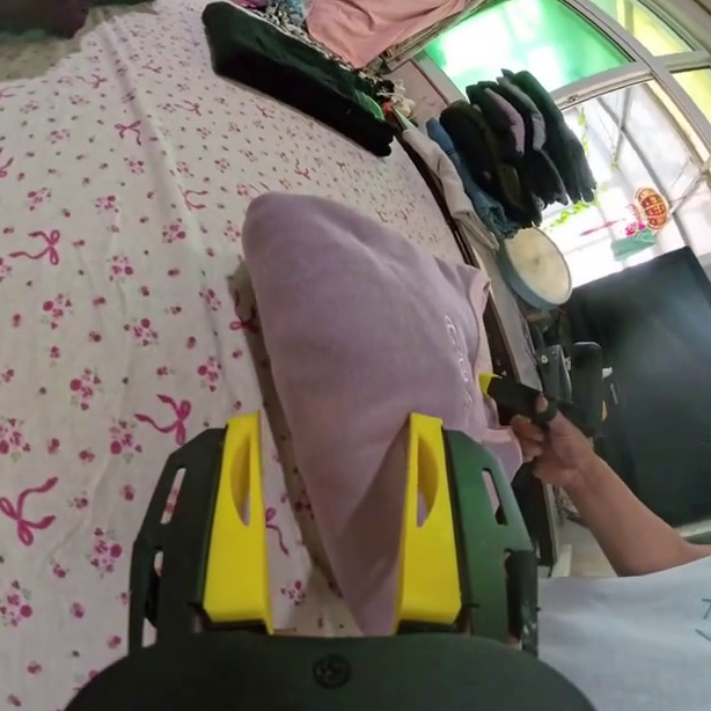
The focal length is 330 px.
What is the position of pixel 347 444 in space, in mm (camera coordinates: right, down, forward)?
(-4, 45, 164)

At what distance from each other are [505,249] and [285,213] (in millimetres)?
965

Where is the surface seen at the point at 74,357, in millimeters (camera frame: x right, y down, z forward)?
(-139, -6, 126)

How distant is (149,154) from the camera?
0.655 ft

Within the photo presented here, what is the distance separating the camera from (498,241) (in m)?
0.976

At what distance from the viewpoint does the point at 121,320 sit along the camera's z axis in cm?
15.1

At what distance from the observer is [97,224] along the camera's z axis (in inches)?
6.09

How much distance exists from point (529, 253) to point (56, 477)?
1.244 metres

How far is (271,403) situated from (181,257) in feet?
0.378

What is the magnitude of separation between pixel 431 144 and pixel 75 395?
2.950ft

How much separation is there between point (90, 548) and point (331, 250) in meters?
0.200

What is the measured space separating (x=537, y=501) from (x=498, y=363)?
1.146 feet

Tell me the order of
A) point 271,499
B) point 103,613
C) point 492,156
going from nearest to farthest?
point 103,613 → point 271,499 → point 492,156

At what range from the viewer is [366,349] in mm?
178

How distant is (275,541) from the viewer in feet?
0.560

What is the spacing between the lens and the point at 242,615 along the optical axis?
0.165 ft

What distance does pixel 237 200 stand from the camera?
25.3cm

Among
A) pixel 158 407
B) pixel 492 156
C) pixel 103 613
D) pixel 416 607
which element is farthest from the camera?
pixel 492 156

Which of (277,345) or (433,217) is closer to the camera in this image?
(277,345)

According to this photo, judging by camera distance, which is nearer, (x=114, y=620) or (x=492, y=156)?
(x=114, y=620)

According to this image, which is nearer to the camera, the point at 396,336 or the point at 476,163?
the point at 396,336

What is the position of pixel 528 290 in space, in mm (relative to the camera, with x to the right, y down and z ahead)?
(543, -221, 952)

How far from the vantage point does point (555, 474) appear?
1.049ft
